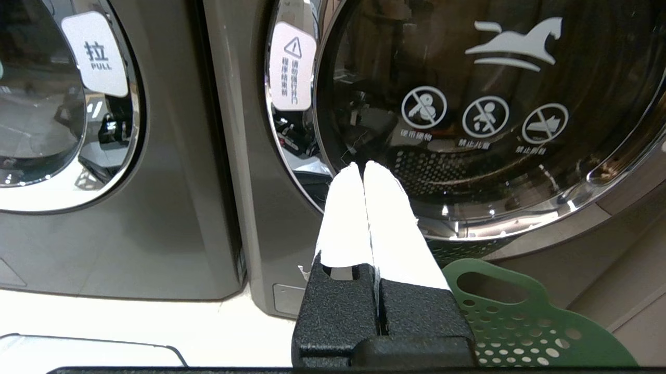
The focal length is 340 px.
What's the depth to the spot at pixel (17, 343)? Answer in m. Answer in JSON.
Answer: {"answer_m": 0.454}
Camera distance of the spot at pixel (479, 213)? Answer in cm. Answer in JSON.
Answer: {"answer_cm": 51.2}
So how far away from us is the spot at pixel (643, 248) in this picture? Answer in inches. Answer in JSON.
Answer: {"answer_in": 22.1}
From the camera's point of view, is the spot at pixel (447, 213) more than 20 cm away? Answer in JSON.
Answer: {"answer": true}
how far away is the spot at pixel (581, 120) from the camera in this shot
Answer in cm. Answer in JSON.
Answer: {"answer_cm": 41.6}
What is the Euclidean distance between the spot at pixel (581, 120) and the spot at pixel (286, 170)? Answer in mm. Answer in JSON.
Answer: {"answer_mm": 381}
